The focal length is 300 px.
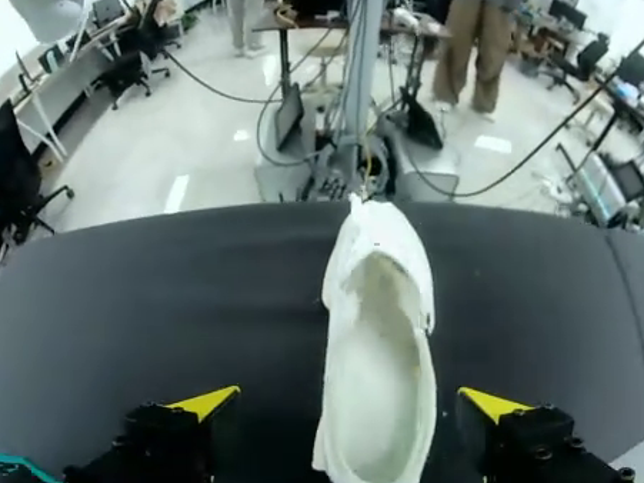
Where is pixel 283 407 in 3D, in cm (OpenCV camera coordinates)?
(-4.0, 15.7, 25.5)

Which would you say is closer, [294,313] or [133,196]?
[294,313]

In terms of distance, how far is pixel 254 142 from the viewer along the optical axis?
5.526ft

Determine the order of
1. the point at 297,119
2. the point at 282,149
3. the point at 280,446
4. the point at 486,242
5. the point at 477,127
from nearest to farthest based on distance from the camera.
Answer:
the point at 280,446, the point at 486,242, the point at 297,119, the point at 282,149, the point at 477,127

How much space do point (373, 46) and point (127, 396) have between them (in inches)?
37.44

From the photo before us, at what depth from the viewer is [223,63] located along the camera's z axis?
2.492m

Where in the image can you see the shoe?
[380, 357]

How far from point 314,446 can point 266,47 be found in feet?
11.093

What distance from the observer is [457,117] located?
6.090ft

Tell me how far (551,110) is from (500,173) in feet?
5.370

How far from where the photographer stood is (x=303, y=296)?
319mm

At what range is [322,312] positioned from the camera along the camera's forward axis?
0.309 m

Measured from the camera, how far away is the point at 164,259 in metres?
0.353

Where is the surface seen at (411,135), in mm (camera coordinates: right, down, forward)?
(361, -451, 1163)

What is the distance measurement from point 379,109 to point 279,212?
996 millimetres

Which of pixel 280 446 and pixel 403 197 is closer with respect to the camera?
pixel 280 446

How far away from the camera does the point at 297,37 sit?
2501mm

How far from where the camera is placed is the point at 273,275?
335 mm
